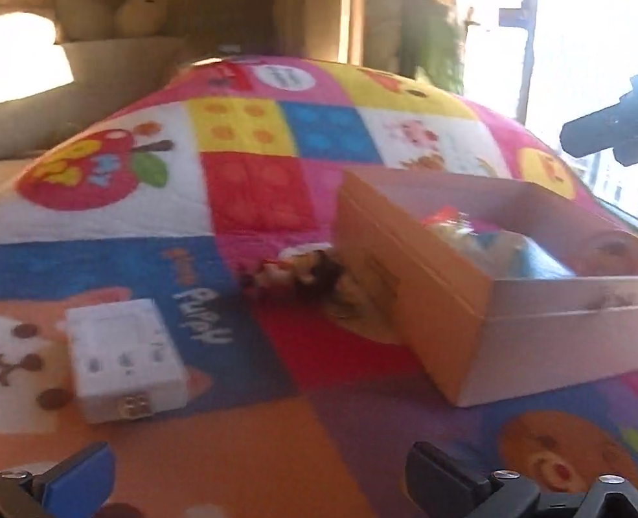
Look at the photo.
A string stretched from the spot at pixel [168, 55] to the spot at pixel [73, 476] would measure 115.4 centimetres.
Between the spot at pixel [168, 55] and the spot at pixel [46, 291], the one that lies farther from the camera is the spot at pixel [168, 55].
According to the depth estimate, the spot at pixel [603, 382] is 24.9 centimetres from the camera.
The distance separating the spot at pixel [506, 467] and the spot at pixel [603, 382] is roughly 11.3 centimetres.
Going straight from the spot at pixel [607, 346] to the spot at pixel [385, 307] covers 13.8 centimetres.
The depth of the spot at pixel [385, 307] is 29.0 centimetres.
